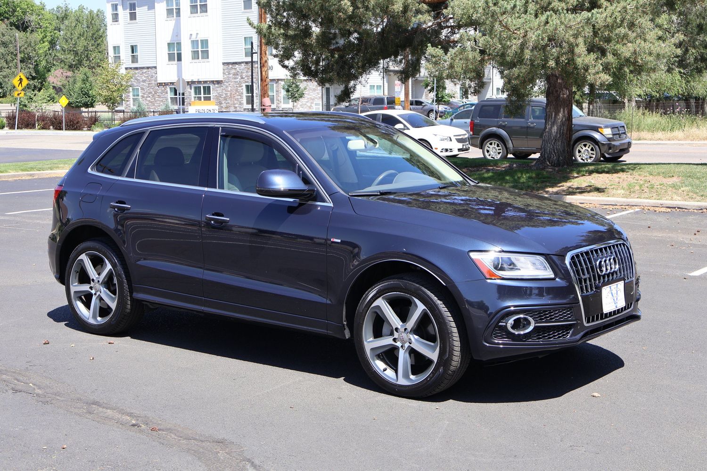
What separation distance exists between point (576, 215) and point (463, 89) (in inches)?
504

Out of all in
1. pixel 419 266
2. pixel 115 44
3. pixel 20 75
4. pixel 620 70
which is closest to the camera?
pixel 419 266

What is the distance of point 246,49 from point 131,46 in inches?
489

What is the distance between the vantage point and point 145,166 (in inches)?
254

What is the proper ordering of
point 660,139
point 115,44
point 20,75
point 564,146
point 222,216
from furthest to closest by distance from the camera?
point 115,44 > point 20,75 > point 660,139 > point 564,146 > point 222,216

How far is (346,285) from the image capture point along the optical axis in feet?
17.1

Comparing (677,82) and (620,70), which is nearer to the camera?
(620,70)

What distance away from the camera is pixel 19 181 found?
69.2 feet

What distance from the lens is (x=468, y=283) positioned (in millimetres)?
4715

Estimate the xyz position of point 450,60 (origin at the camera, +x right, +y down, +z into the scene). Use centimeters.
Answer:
(195, -352, 1587)

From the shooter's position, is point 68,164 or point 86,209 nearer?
point 86,209

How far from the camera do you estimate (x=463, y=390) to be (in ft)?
17.3

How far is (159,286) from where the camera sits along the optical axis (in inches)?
243

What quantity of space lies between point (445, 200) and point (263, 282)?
4.59ft

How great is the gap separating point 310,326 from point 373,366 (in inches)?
22.0

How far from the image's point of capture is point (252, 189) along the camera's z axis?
5.80 m

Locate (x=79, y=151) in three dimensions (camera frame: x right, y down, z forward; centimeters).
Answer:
(-1161, -356, 3350)

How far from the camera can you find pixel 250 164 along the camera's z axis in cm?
588

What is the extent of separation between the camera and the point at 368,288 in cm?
524

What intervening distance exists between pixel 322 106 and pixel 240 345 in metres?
55.0

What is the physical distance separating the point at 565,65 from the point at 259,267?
35.0ft

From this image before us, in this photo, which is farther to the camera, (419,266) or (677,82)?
(677,82)

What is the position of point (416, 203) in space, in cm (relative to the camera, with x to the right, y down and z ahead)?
(42, -21, 527)
